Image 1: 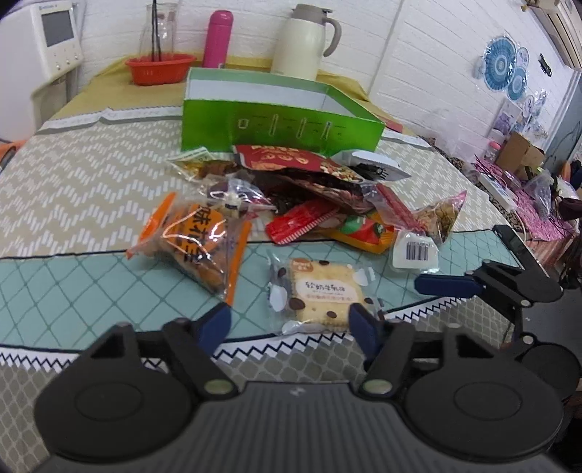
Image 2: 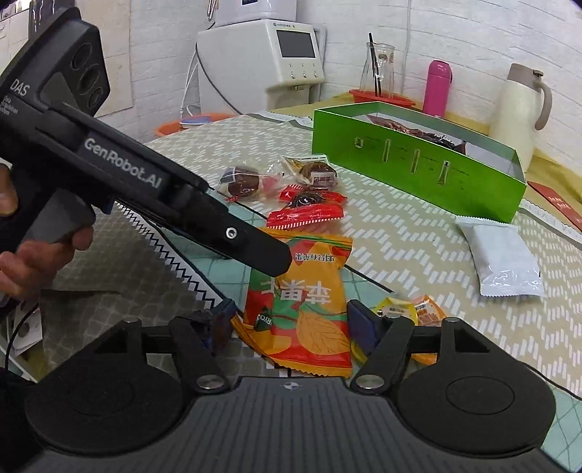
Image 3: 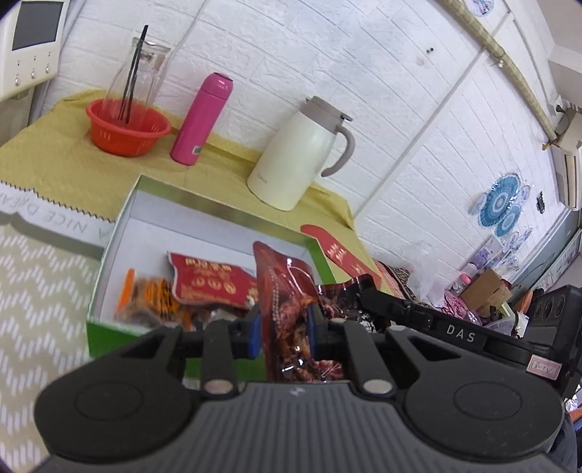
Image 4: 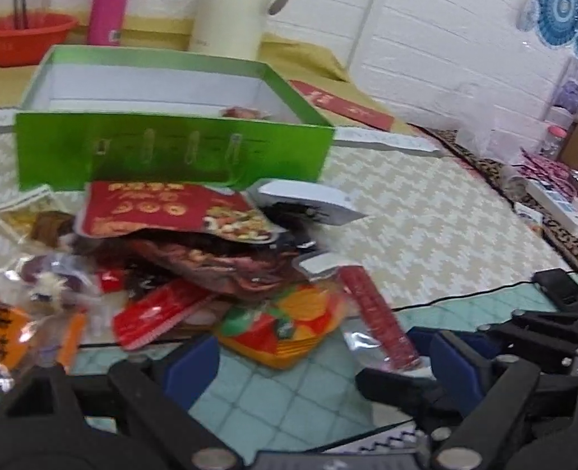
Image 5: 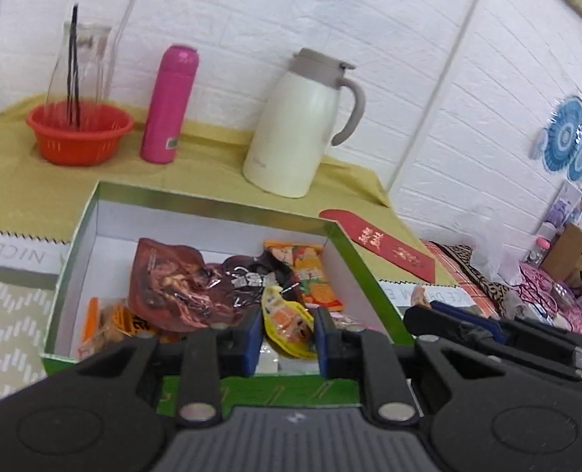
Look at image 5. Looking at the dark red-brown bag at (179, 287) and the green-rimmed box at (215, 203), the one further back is the green-rimmed box.
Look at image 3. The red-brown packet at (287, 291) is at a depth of 16 cm.
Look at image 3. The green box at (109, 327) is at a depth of 14 cm.
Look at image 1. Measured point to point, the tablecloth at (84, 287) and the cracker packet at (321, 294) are 18 cm apart.
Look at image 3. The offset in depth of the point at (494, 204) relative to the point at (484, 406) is 99 cm.
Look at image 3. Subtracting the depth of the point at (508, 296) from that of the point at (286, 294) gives -115 cm.
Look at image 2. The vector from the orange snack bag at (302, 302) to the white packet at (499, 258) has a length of 17 cm.
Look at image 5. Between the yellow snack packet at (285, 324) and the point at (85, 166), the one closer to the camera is the yellow snack packet at (285, 324).
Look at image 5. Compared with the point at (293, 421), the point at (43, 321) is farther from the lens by 16 cm.
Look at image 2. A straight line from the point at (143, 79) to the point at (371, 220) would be 106 cm long.
